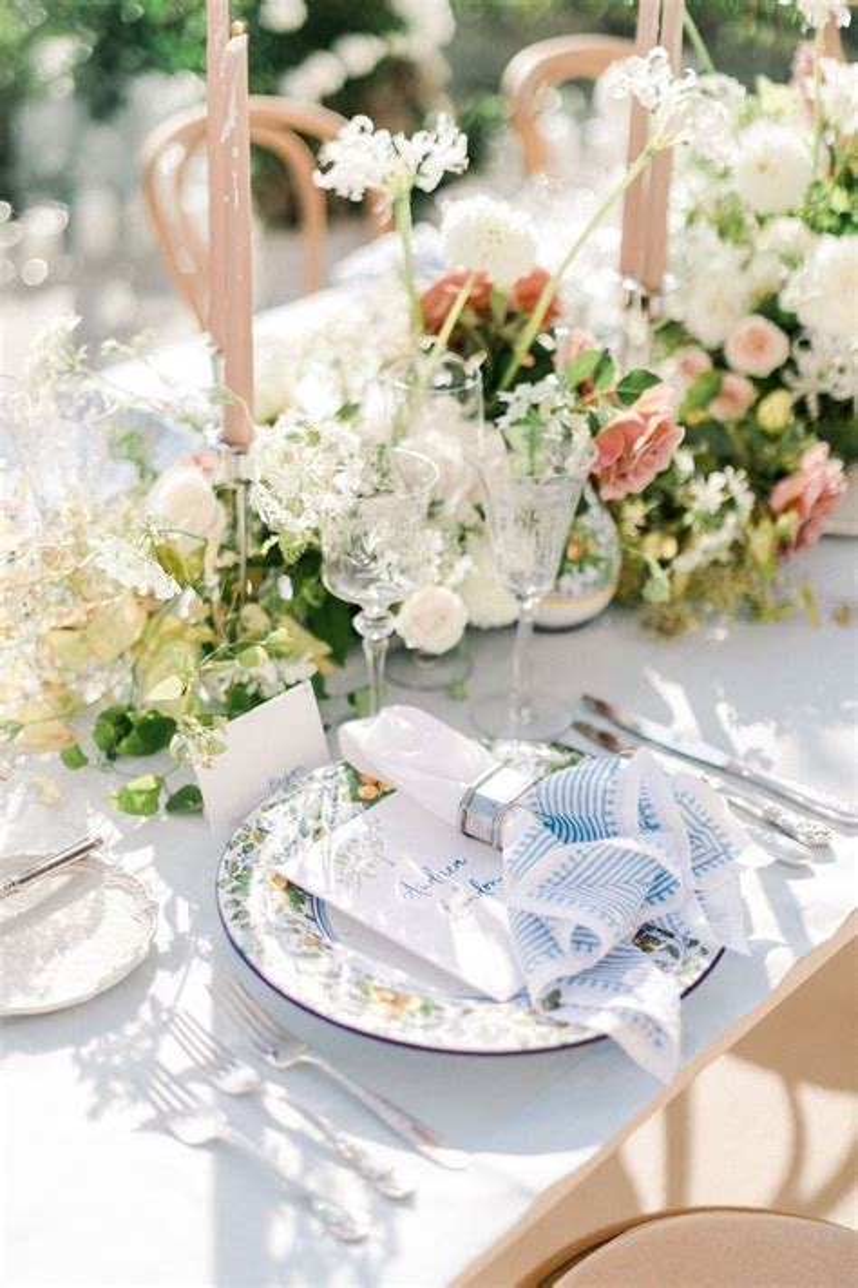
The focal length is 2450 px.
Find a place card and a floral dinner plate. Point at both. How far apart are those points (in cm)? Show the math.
Place card: at (419, 890), depth ≈ 133.3 cm
Floral dinner plate: at (366, 957), depth ≈ 128.8 cm
Gap in the image plane ≈ 4.1 cm
Depth gap = 133.3 - 128.8 = 4.5 cm
Distance = √(gap in the image plane² + depth gap²) = √(4.1² + 4.5²) = 6.1 cm
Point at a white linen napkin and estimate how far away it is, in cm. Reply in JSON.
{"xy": [587, 874], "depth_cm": 130.1}
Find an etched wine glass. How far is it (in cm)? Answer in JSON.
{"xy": [446, 441], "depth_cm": 152.8}
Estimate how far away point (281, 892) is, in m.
1.32
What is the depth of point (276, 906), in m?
1.31
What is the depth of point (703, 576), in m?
1.67
